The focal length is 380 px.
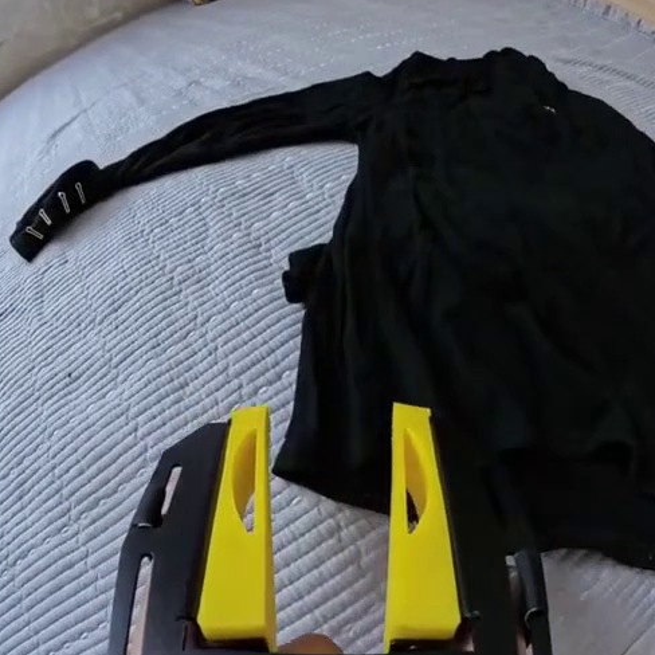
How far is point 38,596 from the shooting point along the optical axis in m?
0.162

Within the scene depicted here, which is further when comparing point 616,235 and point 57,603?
point 616,235

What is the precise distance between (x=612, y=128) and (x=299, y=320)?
17.74 inches

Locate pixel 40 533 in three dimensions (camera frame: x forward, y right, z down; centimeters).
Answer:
(18.8, -19.9, 13.0)

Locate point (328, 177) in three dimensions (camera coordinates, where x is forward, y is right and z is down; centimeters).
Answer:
(34.2, 0.0, -13.9)

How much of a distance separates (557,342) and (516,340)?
0.091 feet

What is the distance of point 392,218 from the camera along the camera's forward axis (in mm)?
282

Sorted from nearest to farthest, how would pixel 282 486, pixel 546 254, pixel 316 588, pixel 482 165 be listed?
1. pixel 316 588
2. pixel 282 486
3. pixel 546 254
4. pixel 482 165

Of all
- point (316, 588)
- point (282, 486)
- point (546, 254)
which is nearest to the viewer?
point (316, 588)

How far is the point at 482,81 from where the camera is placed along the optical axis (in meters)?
0.427

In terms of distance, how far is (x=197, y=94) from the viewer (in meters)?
0.520

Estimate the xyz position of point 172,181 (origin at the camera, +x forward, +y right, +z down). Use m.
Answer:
(0.380, -0.165, -0.161)

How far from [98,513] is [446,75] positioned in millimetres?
590

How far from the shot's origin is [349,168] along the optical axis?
348 mm

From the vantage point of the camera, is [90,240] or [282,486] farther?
[90,240]

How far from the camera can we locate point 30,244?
1.184 feet

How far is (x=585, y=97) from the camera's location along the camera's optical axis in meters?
0.404

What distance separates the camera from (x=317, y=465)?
0.618 ft

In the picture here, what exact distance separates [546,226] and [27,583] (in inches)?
17.84

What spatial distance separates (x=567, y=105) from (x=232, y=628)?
584 mm

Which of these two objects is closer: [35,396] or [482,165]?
[35,396]

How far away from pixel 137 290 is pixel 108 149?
13.03 inches

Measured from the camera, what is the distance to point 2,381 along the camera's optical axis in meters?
0.270
